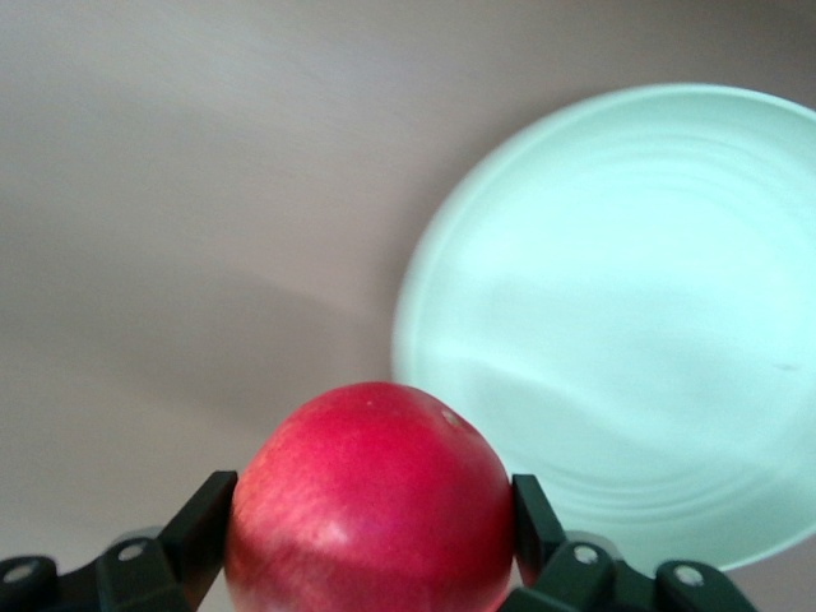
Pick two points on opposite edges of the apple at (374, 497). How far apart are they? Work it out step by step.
True size ≈ 7.7 cm
Opposite edges: (233, 497), (511, 497)
Size in the image = 511 − 233 = 278 px
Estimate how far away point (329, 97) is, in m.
0.225
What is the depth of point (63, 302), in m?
0.258
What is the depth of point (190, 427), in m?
0.267
